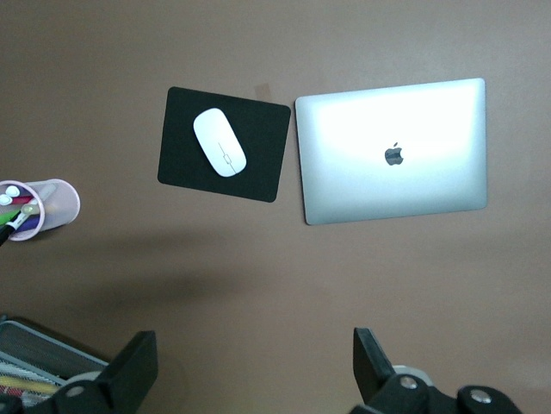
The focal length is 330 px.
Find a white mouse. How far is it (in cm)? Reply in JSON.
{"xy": [220, 143], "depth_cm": 53.3}
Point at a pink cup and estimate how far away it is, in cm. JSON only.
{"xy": [43, 207], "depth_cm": 49.6}
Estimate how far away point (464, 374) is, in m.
0.598
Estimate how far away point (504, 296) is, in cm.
57.6
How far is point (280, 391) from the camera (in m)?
0.615
